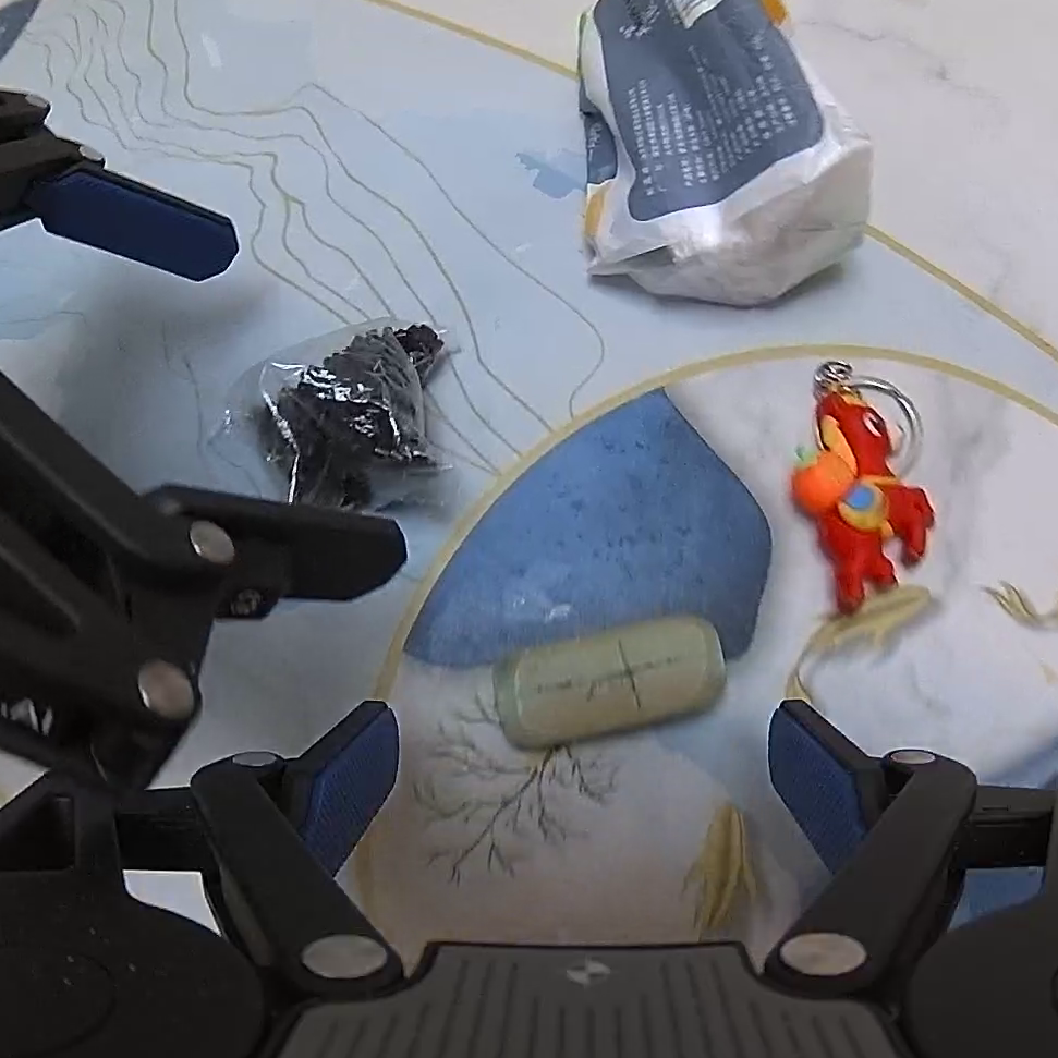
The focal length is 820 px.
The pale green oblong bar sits 17.2 cm from the camera.
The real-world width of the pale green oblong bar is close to 2.4 cm.
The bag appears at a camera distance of 18.1 cm.
